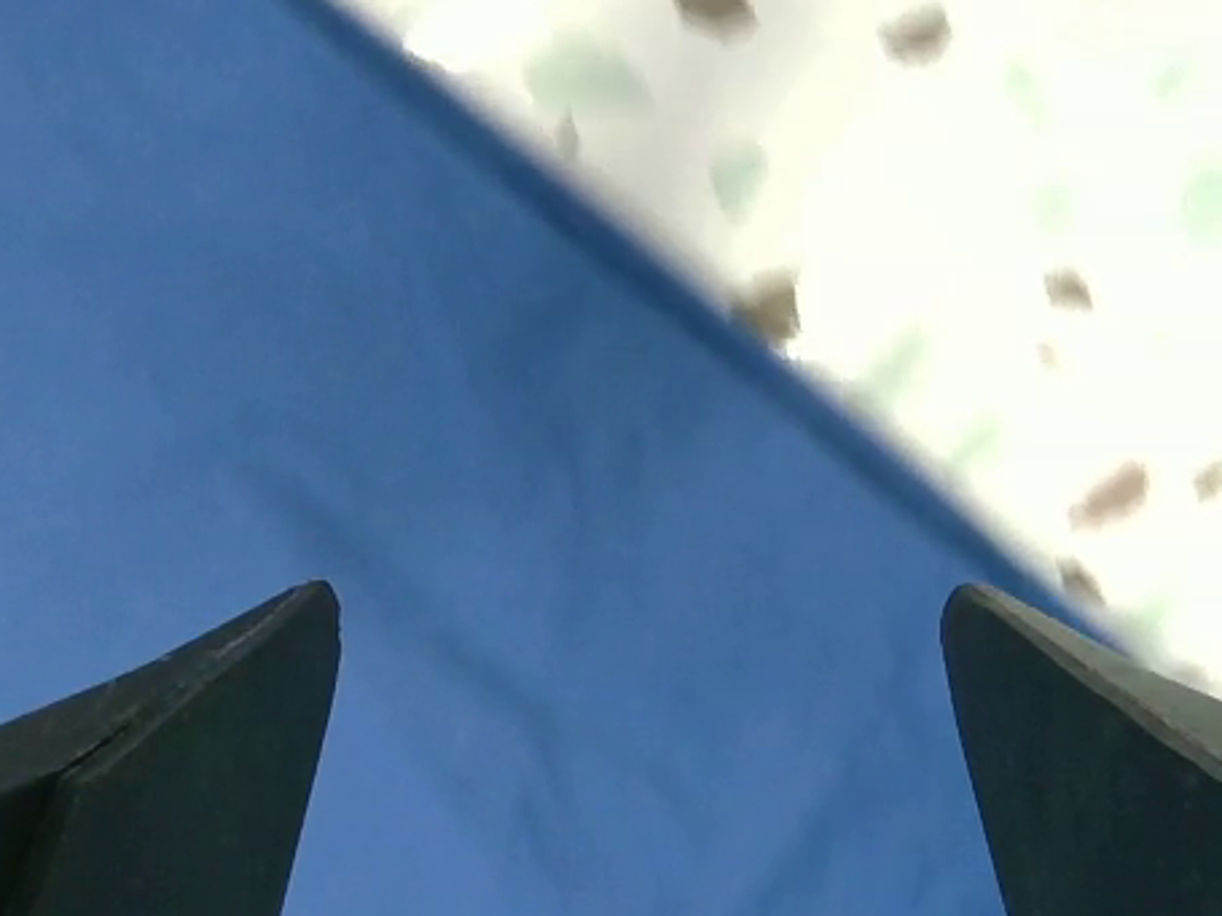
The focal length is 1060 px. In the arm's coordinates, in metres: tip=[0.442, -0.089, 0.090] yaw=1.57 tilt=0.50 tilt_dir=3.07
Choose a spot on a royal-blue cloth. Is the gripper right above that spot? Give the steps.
Royal-blue cloth: pixel (173, 318)
Spot straight below the gripper: (631, 437)
Gap right in the picture ≈ -0.088 m
Gap up in the picture ≈ 0.028 m
Picture right, in the arm's axes = (cos(yaw), sin(yaw)) = (cos(1.57), sin(1.57)) = (0.001, 1.000)
Picture up, in the arm's axes = (-sin(yaw), cos(yaw)) = (-1.000, 0.001)
Move = gap right × picture right + gap up × picture up = -0.088 × (0.001, 1.000) + 0.028 × (-1.000, 0.001) = (-0.028, -0.088) m
Target = tip + move = (0.442, -0.089) + (-0.028, -0.088) = (0.414, -0.177) m
Distance to move = √((-0.028)² + (-0.088)²) = 0.092 m
Lined up (within 0.02 m)? 0.092 ≥ 0.02, so no
